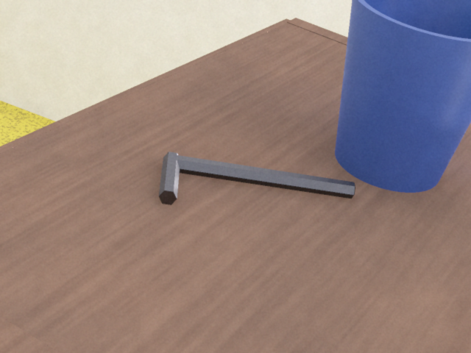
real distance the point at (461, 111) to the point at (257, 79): 13.1 cm
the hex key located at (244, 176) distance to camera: 36.1 cm
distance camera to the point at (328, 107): 44.6 cm
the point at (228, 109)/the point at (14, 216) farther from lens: the point at (228, 109)
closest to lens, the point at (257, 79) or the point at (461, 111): the point at (461, 111)
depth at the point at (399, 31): 34.0 cm
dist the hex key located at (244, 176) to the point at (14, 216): 9.7 cm
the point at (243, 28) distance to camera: 292.8 cm
